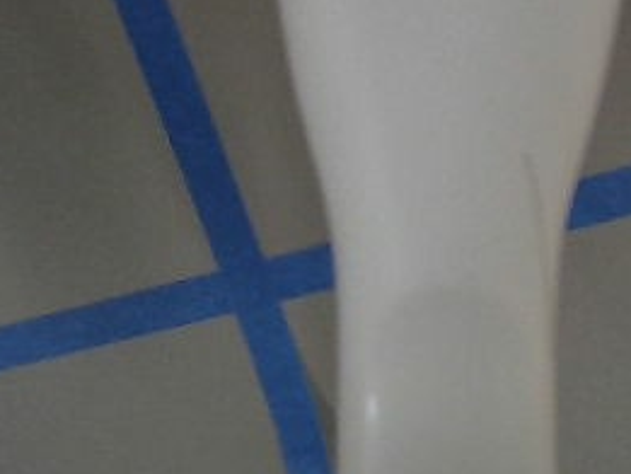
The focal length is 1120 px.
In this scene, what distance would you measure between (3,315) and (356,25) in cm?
15.3

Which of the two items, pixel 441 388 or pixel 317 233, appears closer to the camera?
pixel 441 388

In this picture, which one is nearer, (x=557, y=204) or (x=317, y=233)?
(x=557, y=204)

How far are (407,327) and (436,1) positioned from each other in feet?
0.102

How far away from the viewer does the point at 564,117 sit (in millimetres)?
108

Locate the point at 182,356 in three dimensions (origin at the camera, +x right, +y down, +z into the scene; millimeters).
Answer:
(-28, 25, 237)

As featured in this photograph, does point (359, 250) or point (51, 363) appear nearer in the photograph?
point (359, 250)

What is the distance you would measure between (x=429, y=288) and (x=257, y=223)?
0.119m

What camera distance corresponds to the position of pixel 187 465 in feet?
0.813

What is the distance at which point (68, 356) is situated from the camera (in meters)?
0.240

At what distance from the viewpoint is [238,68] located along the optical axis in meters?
0.211

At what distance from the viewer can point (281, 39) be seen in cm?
20.8

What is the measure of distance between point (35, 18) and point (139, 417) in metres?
0.088

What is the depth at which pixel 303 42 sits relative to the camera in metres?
0.111

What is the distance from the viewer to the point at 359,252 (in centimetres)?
11.0

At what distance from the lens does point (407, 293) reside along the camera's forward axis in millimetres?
107

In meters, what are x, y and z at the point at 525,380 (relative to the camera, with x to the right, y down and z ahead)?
(0.020, 0.014, 0.106)

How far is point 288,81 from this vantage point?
21.0 centimetres

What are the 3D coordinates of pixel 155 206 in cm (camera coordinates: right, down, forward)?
(-3.2, -0.6, 22.4)

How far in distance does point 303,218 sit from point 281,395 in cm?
4.1

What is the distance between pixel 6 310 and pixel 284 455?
67 millimetres
